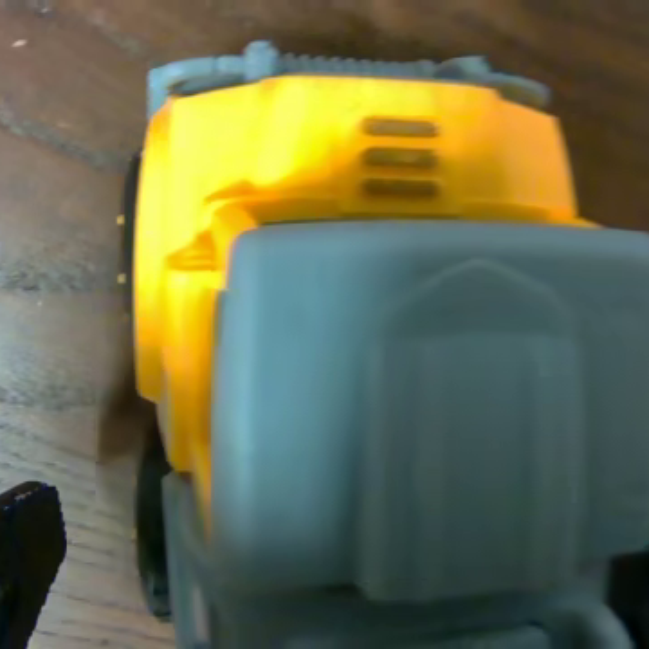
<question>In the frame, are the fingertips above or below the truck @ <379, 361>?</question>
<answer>below</answer>
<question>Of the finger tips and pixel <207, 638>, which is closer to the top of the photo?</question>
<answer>the finger tips</answer>
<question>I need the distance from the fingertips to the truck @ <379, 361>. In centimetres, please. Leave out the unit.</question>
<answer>6.0</answer>
